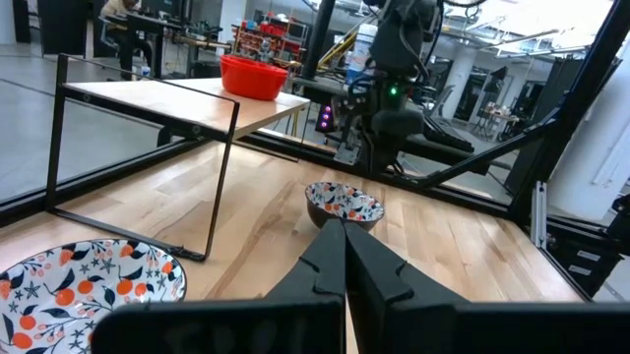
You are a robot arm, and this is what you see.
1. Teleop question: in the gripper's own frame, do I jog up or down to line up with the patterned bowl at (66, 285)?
Down.
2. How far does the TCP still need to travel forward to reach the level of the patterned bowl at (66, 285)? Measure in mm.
140 mm.
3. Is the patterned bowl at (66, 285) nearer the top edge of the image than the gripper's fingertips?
No.
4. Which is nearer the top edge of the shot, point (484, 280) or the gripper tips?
The gripper tips.
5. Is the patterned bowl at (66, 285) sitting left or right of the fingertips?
Left.
